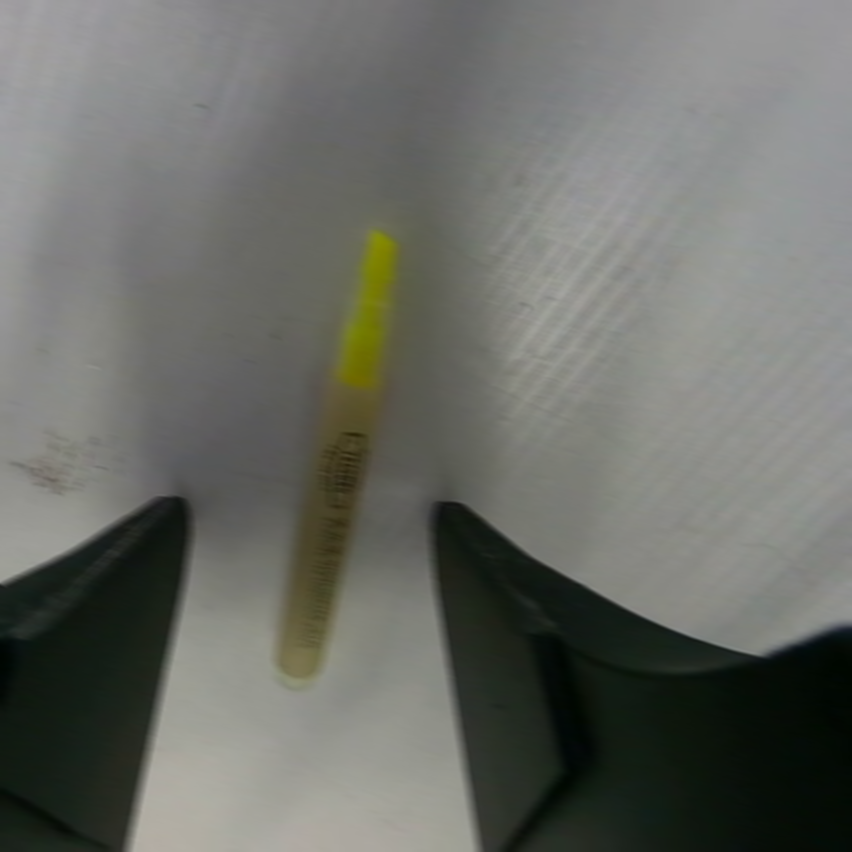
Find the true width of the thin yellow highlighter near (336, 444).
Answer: About 11 millimetres
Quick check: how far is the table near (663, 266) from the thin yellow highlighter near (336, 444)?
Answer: About 68 millimetres
